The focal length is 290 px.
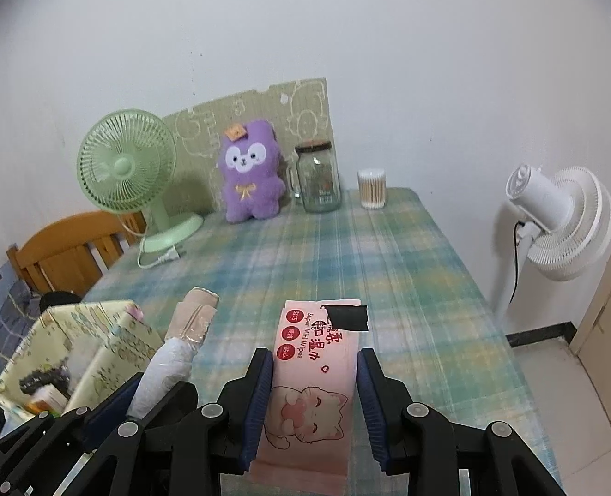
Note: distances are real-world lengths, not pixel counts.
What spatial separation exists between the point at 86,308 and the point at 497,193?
87.7cm

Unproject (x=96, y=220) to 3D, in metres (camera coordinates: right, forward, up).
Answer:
(-0.647, 0.708, 0.110)

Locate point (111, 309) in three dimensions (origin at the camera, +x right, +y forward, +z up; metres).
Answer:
(-0.201, 0.239, -0.056)

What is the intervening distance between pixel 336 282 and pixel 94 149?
1.693ft

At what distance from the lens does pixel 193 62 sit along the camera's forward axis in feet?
1.734

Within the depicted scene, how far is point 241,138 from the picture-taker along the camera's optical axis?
22.88 inches

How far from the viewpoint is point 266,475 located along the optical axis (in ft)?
0.286

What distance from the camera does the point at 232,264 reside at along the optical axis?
459 mm

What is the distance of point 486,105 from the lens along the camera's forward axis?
20.68 inches

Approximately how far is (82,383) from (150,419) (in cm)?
13.1

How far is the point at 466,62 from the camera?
1.583 ft

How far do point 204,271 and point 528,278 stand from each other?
3.202 ft

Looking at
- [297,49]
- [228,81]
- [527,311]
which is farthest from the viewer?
[527,311]

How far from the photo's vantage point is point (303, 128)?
60.8 centimetres

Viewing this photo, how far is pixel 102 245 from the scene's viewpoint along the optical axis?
0.759 m

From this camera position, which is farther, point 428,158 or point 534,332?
point 534,332

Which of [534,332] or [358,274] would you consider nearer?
[358,274]

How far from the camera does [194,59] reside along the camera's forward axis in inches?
20.66

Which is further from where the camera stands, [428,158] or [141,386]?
[428,158]

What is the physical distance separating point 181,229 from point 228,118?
10.94 inches

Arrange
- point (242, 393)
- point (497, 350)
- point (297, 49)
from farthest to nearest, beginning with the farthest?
point (297, 49) → point (497, 350) → point (242, 393)

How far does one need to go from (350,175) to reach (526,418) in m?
0.595

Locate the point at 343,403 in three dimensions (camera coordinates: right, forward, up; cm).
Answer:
(1.5, 10.0, -6.1)
